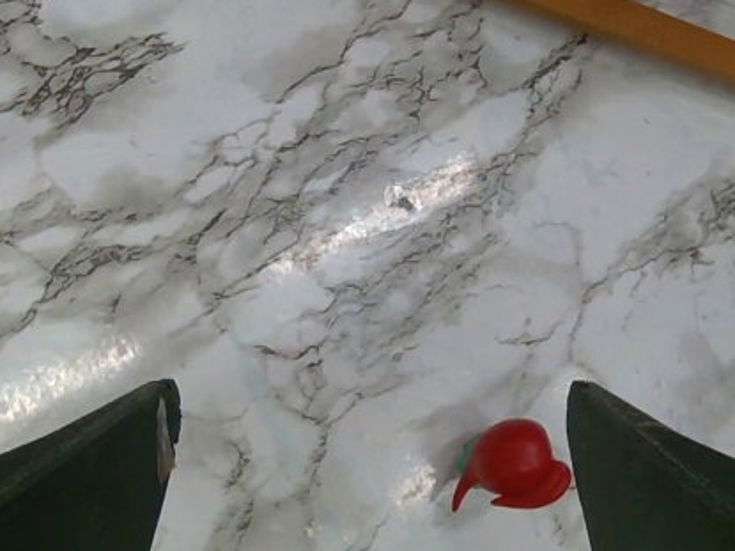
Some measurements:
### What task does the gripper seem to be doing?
It seems to be reaching to pick something up from the marbled surface, though the photo alone doesn't make this certain.

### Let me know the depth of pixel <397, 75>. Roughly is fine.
329 mm.

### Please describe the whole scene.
The camera looks down at a glossy white surface with grey marble veining and bright light reflections. Two dark gripper fingers come in from the lower corners, with a small shiny red object between them near the right one. An orange-brown strip crosses the upper right corner.

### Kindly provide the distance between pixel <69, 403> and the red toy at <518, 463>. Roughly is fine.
179 mm.

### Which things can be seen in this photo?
A small red object with a bit of green, two dark gripper fingers, an orange-brown strip and a marble-patterned surface are in view.

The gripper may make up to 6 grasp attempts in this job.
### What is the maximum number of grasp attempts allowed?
6 attempts

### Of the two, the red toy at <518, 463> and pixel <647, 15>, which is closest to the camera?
The red toy at <518, 463>.

